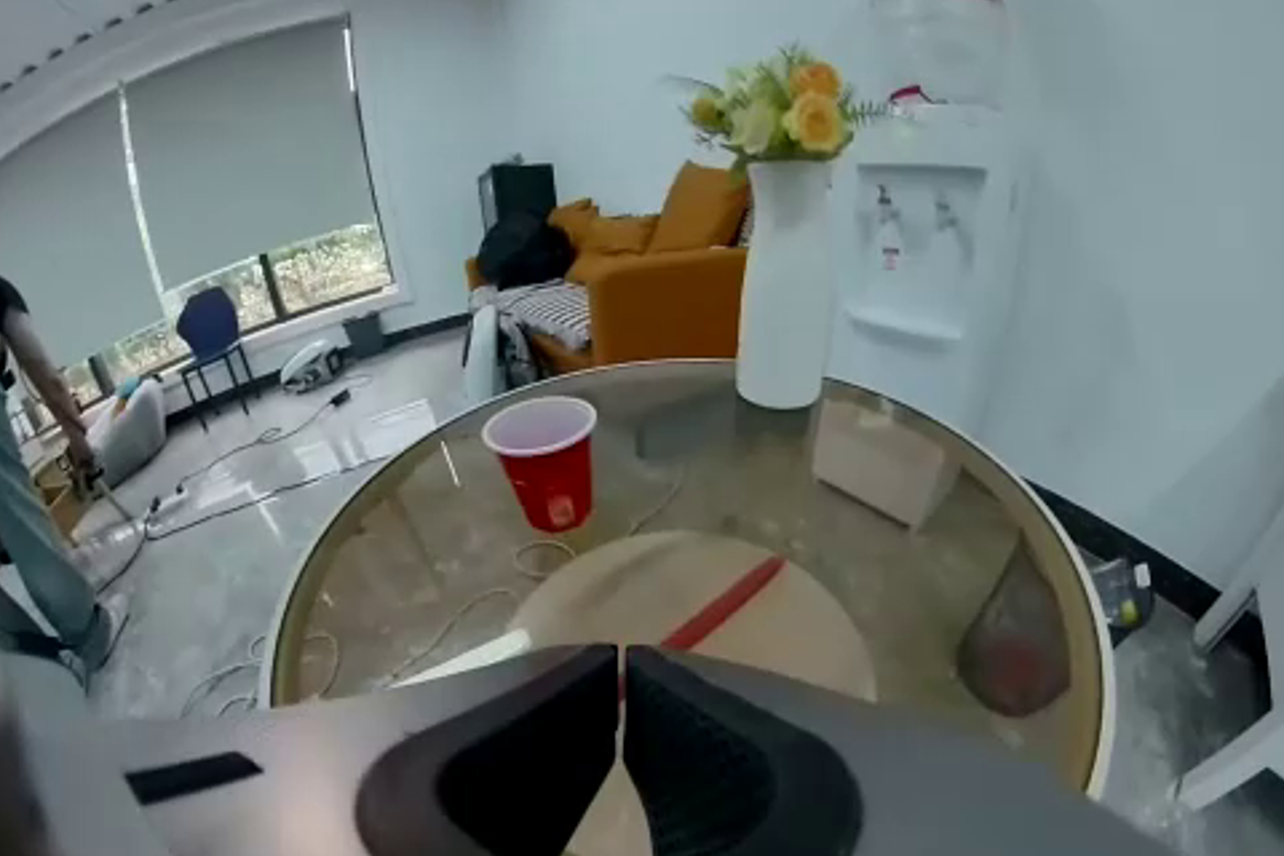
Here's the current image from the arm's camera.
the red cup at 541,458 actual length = 3.5 inches
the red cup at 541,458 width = 2.1 inches
